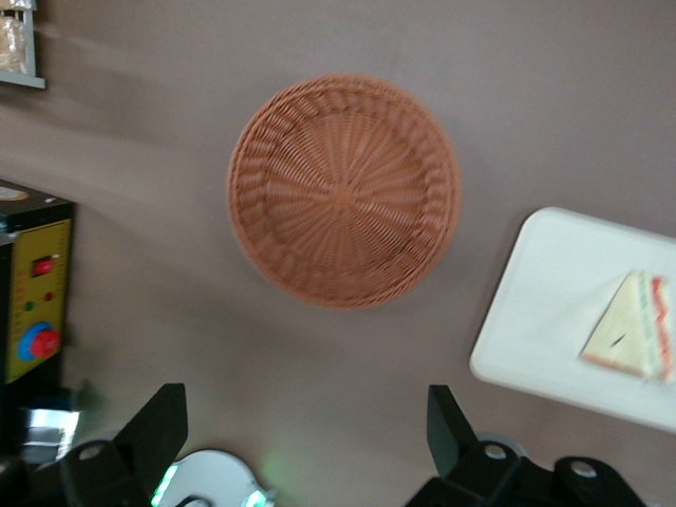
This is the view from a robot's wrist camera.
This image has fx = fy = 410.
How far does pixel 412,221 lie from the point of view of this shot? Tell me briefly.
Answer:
Around 55.6 cm.
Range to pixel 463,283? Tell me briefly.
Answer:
Approximately 58.8 cm.
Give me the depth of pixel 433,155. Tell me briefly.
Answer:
Approximately 50.2 cm.
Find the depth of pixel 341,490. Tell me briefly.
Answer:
Depth: 71.1 cm.
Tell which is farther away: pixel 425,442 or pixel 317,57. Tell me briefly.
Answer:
Pixel 425,442 is more distant.
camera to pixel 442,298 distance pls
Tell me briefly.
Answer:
Around 59.7 cm.
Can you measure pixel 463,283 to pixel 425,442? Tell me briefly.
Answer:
Somewhere around 27.8 cm.
